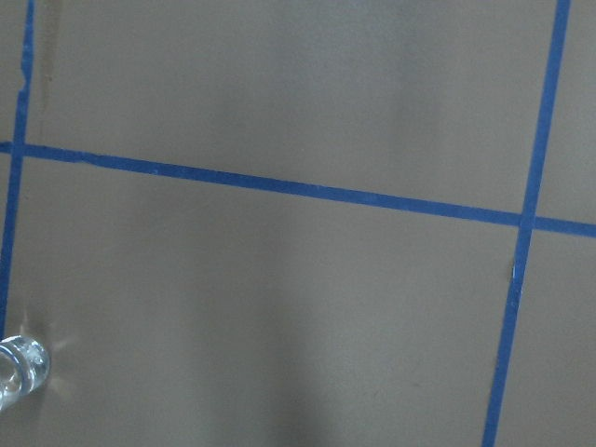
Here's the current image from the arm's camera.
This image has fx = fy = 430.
Input: Looking at this photo, what's the depth of the spot at x=157, y=319? Use centimeters. No need to be exact.
Output: 35
Input: the spot at x=472, y=372 further than 20 centimeters from cam
Return a boolean.
Output: true
Input: Depth to the spot at x=554, y=277, please. Use centimeters. No need to be exact.
Output: 33
Input: Estimate how far from the lens the spot at x=84, y=241 is. Use centimeters. No need to be exact.
Output: 34
Input: Compute the depth of the spot at x=163, y=56 in camera coordinates. Use centimeters. No need to be exact.
Output: 33
Input: Could you estimate how far the spot at x=342, y=119 is from the camera? Use centimeters. No need to be exact.
Output: 33
Input: What is the distance between the camera and the spot at x=300, y=336? Use centimeters. No need to be exact.
Output: 34
Input: Could you tell me how far apart the spot at x=472, y=372 and the spot at x=554, y=277 really are? Use centimeters. No need to be exact.
Output: 10
